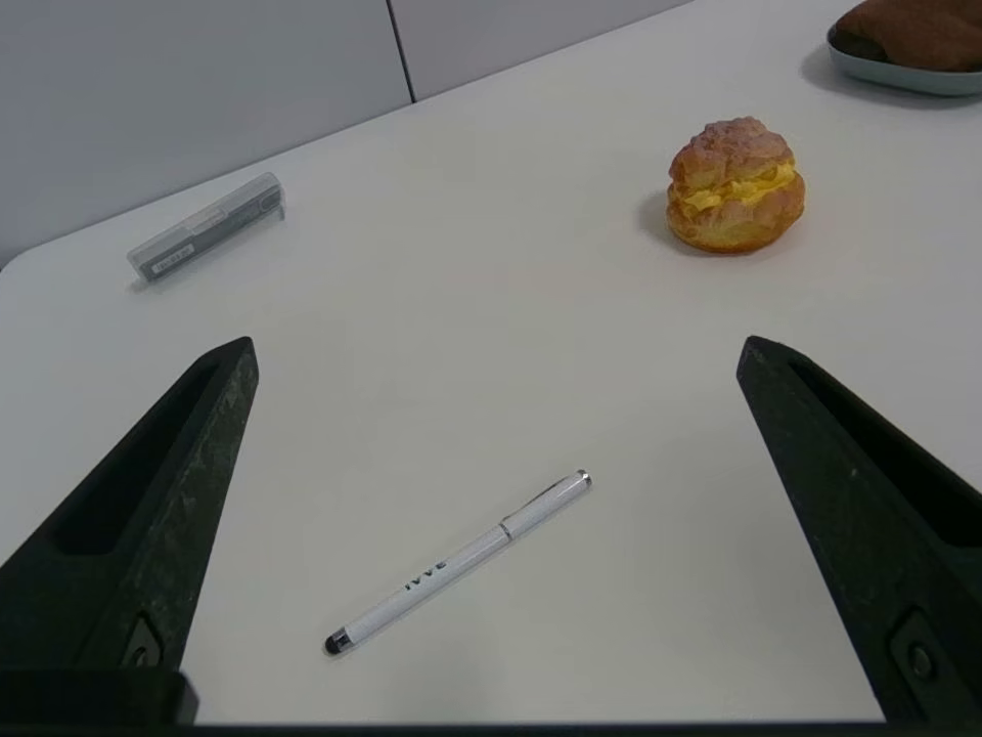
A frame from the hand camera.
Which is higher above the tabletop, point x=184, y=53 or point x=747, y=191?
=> It's point x=184, y=53.
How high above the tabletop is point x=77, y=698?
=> It's 22.2 centimetres up.
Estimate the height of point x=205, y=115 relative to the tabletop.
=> It's 5.4 centimetres up.
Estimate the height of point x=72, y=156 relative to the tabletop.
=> Its height is 6.3 centimetres.
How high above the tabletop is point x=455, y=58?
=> It's 2.2 centimetres up.
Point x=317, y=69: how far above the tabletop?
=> It's 5.6 centimetres up.
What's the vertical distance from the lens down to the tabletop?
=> It's 27.6 centimetres up.
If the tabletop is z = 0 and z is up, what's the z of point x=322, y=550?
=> Its height is 0.0 centimetres.
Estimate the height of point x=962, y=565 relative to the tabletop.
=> Its height is 19.6 centimetres.
